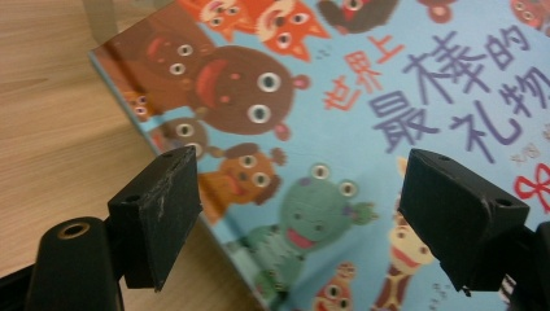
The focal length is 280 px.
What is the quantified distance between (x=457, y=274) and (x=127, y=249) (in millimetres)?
77

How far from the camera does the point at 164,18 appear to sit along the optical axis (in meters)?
0.16

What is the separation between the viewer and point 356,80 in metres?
0.16

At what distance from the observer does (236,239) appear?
134mm

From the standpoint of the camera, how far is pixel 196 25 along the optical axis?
16.3cm

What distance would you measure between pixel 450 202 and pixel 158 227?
0.07m

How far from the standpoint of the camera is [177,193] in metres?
0.08

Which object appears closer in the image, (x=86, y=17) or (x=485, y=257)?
(x=485, y=257)

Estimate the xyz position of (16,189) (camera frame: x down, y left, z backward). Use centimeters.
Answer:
(2.0, 15.5, -16.8)

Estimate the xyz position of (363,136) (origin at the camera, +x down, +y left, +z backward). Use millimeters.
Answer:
(-10, -47, -151)

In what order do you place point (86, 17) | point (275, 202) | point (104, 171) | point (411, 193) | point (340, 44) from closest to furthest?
point (411, 193)
point (275, 202)
point (340, 44)
point (104, 171)
point (86, 17)

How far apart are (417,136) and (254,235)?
102 millimetres

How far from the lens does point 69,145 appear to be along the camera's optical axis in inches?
7.71

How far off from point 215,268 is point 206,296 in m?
0.01

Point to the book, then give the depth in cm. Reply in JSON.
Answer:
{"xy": [362, 130], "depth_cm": 15.2}

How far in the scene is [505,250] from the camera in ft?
0.20

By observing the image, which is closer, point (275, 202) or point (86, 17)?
point (275, 202)

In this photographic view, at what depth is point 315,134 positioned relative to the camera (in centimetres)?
14.9
